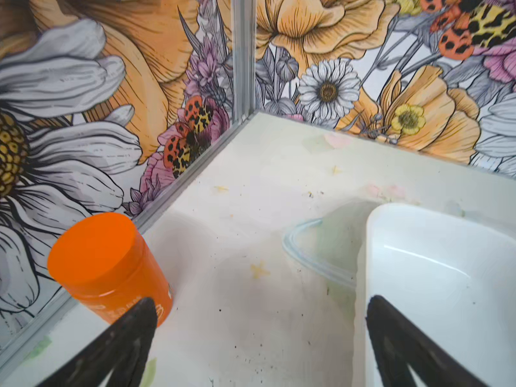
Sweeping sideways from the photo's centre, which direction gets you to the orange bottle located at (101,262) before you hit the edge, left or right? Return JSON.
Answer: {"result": "left"}
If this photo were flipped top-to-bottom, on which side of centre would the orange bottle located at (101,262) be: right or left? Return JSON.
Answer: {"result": "left"}
